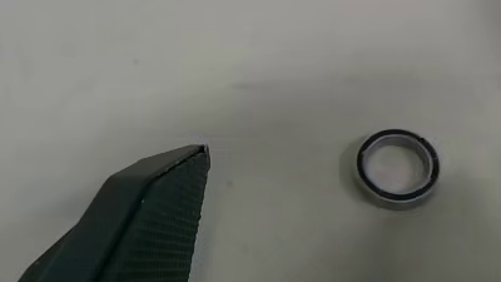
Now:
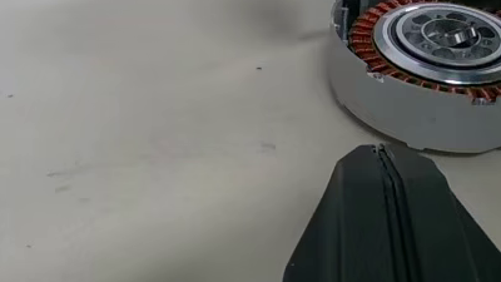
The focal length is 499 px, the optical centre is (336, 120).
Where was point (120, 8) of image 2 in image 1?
out of view
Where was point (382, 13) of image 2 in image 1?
out of view
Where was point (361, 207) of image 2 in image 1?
on the gripper
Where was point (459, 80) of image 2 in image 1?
out of view
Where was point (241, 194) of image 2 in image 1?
[475, 147]
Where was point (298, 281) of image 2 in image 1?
on the gripper
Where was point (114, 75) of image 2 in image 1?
out of view
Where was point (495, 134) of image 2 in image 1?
out of view
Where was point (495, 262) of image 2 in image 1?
on the gripper
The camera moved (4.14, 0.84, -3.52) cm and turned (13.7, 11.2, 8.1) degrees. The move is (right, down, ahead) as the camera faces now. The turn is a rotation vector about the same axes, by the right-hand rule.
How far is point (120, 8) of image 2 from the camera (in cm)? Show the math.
Same point in image 1: out of view, so can't triangulate
Depth by eye ~ 23.2 cm
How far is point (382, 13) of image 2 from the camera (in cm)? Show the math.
Same point in image 1: out of view, so can't triangulate
Depth by eye ~ 20.0 cm
